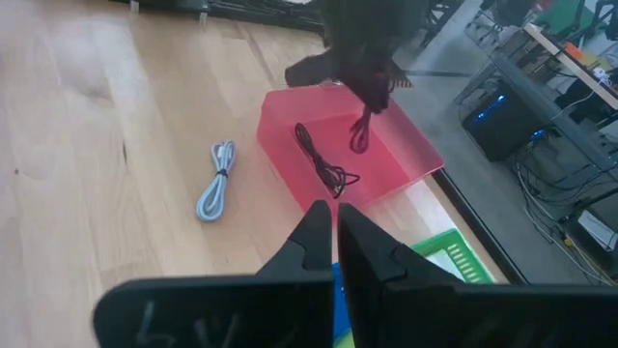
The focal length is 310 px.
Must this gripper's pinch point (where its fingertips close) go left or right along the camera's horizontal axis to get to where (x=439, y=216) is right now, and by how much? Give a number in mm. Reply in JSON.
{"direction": "right", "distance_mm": 209}

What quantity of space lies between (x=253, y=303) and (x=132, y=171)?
34.7 centimetres

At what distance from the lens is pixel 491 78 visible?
10.277 ft

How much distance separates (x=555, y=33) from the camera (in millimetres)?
2887

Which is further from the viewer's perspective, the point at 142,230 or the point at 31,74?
the point at 31,74

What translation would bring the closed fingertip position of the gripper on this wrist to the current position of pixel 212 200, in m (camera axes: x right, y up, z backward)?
(-0.114, -0.012, -0.229)

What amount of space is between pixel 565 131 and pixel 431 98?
116.0 centimetres

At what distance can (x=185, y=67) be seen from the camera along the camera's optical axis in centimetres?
46.1

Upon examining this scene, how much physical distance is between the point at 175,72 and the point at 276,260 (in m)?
0.45

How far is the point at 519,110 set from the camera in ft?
9.01

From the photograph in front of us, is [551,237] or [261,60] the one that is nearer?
[261,60]

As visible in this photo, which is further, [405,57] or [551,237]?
[405,57]

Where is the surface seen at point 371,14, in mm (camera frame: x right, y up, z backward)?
(60, 152, -300)

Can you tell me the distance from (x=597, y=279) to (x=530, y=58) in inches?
80.41

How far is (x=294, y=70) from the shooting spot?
31.4cm

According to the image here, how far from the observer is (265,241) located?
354 millimetres

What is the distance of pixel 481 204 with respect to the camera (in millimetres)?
2362

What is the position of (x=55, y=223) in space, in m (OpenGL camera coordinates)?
(-0.222, -0.045, -0.272)

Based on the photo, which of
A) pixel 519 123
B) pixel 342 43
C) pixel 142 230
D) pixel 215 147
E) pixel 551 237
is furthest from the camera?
pixel 519 123

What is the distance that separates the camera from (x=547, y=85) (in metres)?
2.93

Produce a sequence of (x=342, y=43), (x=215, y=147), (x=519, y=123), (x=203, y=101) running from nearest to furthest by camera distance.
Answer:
(x=342, y=43)
(x=215, y=147)
(x=203, y=101)
(x=519, y=123)

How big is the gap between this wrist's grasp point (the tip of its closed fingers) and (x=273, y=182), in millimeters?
305

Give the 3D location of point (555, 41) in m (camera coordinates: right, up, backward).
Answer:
(2.200, 1.166, -2.767)

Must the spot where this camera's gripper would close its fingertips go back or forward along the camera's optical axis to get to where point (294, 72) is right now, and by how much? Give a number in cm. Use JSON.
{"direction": "forward", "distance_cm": 20.6}

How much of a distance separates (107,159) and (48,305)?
5.73 inches

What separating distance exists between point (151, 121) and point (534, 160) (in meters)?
3.72

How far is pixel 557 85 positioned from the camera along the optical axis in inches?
112.77
